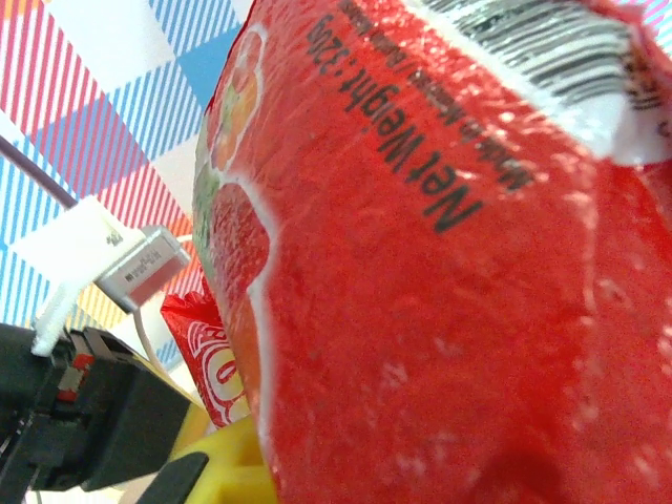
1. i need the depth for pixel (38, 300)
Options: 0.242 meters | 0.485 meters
0.485 meters
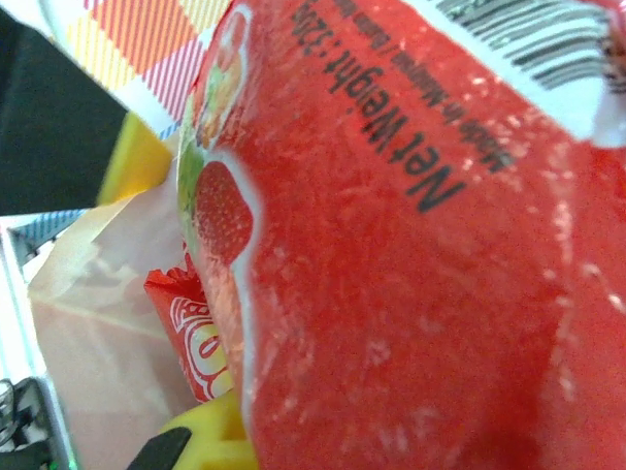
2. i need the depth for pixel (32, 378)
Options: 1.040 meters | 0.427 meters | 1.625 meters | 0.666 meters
0.427 meters
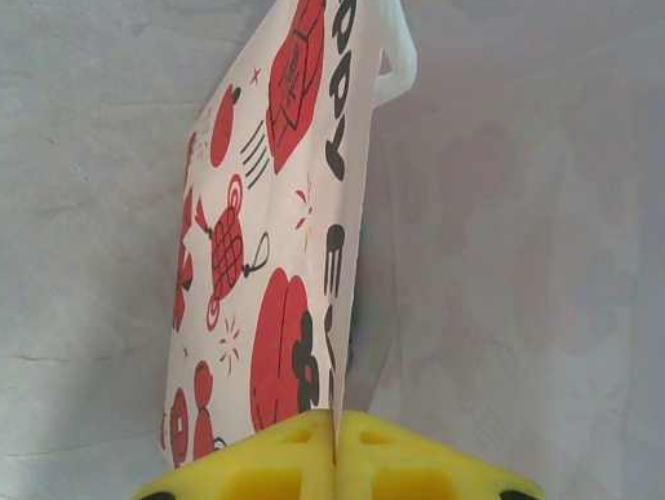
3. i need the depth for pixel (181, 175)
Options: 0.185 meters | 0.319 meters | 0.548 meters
0.319 meters
